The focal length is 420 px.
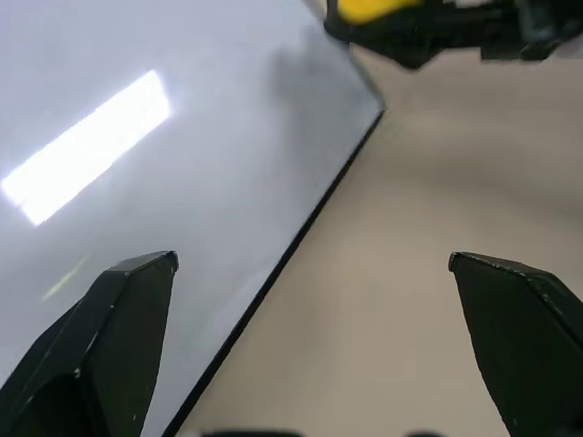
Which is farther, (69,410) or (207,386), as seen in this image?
(207,386)

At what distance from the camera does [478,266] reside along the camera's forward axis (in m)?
0.092

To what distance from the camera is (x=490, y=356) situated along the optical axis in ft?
0.283

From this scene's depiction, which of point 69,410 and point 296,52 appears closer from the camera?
point 69,410

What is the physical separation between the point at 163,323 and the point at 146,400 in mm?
19

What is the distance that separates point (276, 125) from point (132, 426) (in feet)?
0.650

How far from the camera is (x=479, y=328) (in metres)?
0.091

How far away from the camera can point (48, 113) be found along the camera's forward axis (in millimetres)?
166

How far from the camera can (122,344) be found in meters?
0.067

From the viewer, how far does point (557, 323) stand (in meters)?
0.068

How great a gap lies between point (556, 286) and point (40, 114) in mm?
181

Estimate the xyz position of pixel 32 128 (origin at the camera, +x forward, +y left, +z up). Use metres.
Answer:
(0.161, 0.102, 0.036)

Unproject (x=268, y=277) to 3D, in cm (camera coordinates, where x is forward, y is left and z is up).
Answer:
(22.8, 1.3, -3.3)

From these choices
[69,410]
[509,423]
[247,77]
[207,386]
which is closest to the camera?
[69,410]

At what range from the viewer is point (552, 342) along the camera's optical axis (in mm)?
68

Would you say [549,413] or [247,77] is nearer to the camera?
[549,413]

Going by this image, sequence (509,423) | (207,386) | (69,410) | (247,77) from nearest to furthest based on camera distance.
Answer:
(69,410), (509,423), (207,386), (247,77)

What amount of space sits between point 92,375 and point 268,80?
0.215m

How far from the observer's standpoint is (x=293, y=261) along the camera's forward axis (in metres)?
0.227

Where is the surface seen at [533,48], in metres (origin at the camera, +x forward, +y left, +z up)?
(0.182, -0.105, 0.074)

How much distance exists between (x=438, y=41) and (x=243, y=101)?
0.104 meters

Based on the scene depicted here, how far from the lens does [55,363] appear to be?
5.7 centimetres

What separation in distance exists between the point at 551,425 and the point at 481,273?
3.2 centimetres
